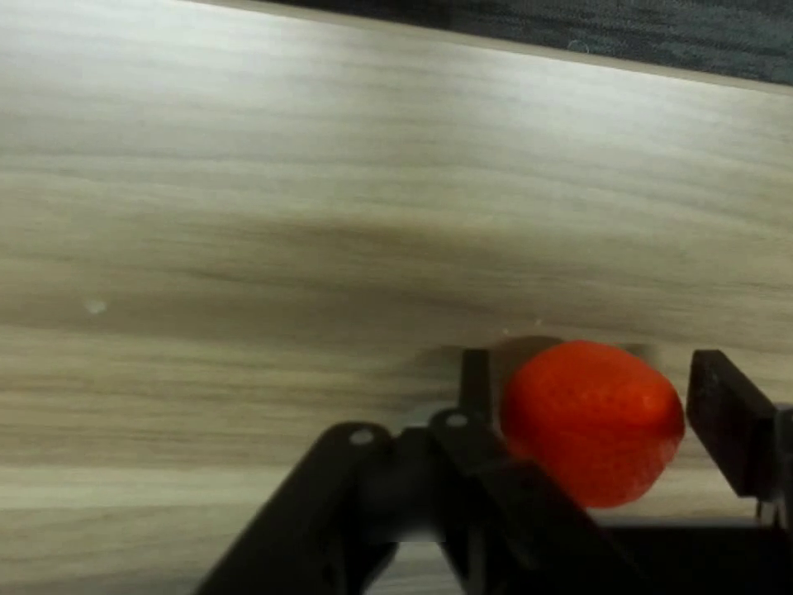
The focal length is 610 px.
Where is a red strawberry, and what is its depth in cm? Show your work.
Location: (592, 407)
Edge pixels: (525, 364), (661, 471)
Apparent size = sqrt((661 - 525)^2 + (471 - 364)^2) = 173 px
Real size ≈ 4.2 cm
Distance = focal length * real size / apparent size = 610 * 4.2 / 173 = 14.8 cm
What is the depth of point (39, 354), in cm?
14.8
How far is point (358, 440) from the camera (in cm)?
11.3
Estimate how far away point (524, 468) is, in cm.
10.0
